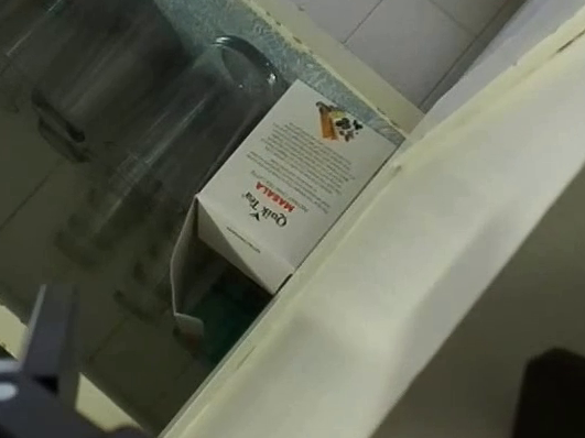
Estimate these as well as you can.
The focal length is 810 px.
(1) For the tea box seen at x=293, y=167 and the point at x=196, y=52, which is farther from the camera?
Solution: The point at x=196, y=52.
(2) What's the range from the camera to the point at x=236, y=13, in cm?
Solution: 62 centimetres.
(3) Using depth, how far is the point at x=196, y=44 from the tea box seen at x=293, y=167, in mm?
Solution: 176 millimetres.
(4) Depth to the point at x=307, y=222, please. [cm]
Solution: 60 centimetres.
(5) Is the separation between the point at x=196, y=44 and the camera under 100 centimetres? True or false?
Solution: True.
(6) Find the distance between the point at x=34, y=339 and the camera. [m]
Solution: 0.13 metres.
